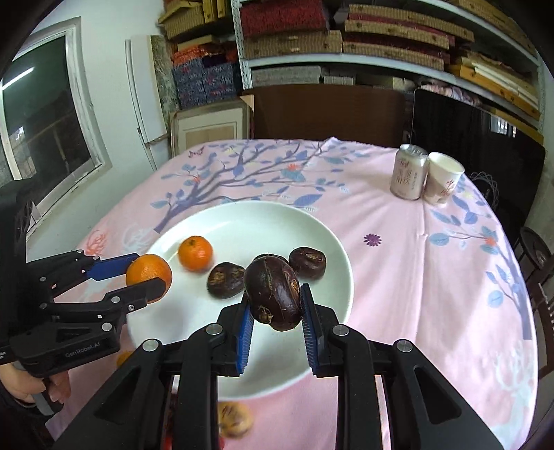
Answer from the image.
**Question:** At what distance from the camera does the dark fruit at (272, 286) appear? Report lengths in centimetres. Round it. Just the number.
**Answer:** 10

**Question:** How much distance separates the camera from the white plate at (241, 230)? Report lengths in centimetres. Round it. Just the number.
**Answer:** 30

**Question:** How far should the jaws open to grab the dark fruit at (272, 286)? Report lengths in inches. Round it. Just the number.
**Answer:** 1

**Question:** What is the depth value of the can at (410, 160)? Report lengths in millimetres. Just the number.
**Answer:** 292

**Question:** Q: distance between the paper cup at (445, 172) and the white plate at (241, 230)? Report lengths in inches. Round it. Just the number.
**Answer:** 14

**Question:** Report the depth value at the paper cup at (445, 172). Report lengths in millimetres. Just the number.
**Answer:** 262

